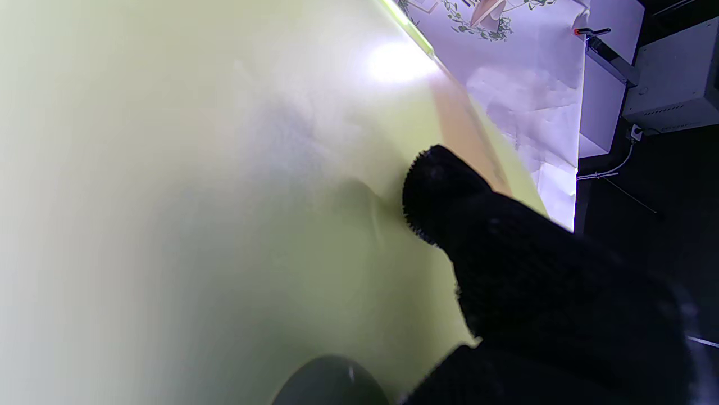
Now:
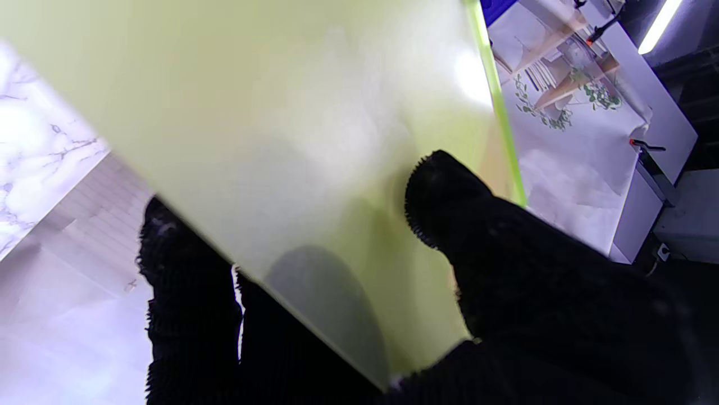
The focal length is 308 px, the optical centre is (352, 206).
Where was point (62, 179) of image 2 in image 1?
out of view
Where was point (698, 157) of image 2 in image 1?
[648, 29]
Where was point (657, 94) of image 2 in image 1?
out of view
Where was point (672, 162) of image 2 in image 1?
[624, 41]
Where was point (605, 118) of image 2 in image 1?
[544, 15]
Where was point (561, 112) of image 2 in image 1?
[499, 22]
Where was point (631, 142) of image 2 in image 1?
[576, 32]
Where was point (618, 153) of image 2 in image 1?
[565, 47]
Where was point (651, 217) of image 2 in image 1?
[617, 102]
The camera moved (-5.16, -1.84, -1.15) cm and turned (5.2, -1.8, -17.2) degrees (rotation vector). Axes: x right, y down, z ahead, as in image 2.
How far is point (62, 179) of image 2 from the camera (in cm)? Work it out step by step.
Match in image 1: out of view, so can't triangulate
Depth ≈ 34.3 cm
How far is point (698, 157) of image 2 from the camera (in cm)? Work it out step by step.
Match in image 1: (648, 29)
Lens distortion: too large to triangulate
Depth ≈ 185.4 cm
